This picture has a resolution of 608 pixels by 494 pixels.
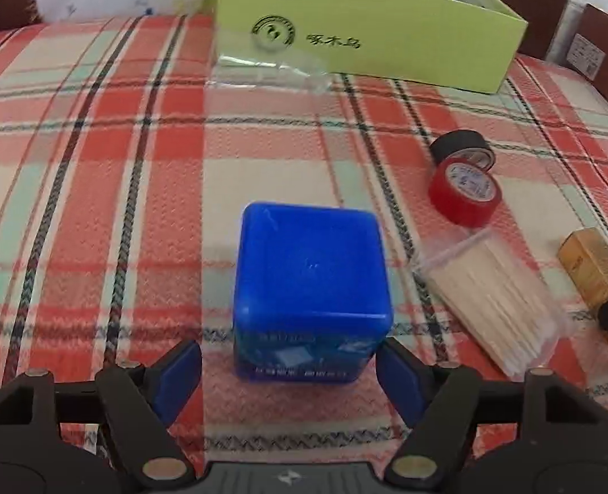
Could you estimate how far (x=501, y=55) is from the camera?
13.29 inches

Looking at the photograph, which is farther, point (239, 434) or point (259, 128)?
point (259, 128)

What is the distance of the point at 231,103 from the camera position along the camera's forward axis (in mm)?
294

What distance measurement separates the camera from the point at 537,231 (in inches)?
10.43

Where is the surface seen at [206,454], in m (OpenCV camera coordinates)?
(-0.037, 0.081, 0.147)

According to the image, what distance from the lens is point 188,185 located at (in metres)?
0.239

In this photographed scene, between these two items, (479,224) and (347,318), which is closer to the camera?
(347,318)

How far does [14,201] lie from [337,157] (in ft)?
0.680

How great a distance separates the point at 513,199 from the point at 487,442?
0.610ft

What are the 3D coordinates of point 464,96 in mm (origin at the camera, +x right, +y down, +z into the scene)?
(154, -142, 364)

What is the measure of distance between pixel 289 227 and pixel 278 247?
10mm

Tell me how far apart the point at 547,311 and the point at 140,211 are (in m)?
0.239

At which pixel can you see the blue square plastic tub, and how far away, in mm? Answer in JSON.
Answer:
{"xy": [311, 289], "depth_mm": 138}

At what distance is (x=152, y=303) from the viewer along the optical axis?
0.188 meters

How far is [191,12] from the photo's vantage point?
16.40 inches

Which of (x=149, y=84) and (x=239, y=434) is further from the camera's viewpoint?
(x=149, y=84)

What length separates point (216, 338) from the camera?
0.596 ft

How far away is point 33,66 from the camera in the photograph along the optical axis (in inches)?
11.83
